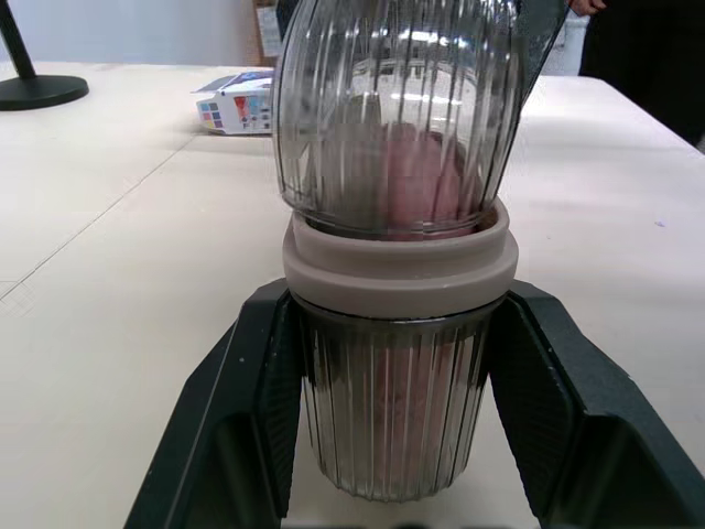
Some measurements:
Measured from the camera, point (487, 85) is 64 millimetres away.
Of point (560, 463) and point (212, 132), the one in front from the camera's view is point (560, 463).
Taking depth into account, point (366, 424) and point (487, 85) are 63 millimetres apart.
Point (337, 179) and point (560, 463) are 52 millimetres apart.
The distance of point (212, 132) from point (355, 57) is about 307 millimetres.
